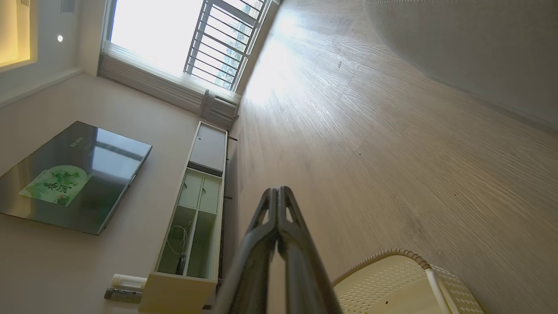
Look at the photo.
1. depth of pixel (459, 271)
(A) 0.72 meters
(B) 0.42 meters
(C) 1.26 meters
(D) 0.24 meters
(B)
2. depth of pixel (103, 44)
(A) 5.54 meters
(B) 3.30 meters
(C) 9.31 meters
(B)
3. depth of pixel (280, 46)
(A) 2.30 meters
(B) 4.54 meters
(A)
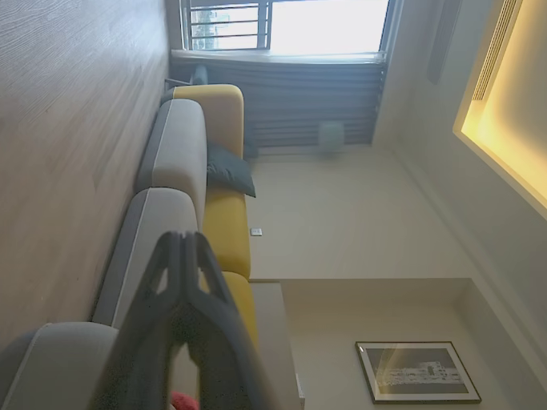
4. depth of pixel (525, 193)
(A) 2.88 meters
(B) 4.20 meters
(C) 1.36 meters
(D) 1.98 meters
(A)
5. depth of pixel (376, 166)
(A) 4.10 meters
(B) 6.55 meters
(A)
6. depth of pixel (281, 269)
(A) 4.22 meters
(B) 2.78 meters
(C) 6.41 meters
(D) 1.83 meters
(B)
